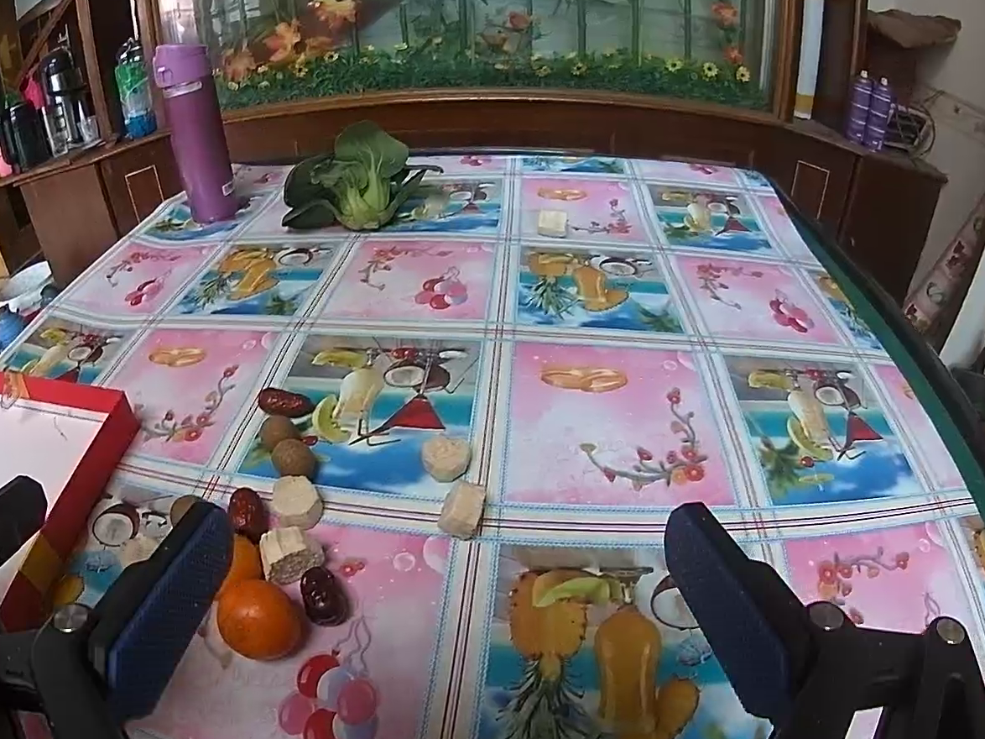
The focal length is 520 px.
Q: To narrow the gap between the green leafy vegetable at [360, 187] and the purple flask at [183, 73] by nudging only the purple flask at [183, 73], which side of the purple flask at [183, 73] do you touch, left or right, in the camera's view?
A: left
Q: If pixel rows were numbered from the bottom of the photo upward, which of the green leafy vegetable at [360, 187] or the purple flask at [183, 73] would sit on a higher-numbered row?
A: the purple flask
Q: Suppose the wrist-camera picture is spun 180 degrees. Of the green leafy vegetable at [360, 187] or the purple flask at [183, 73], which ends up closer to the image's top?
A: the green leafy vegetable
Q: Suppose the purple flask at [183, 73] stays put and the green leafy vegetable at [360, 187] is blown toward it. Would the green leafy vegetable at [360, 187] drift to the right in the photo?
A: no
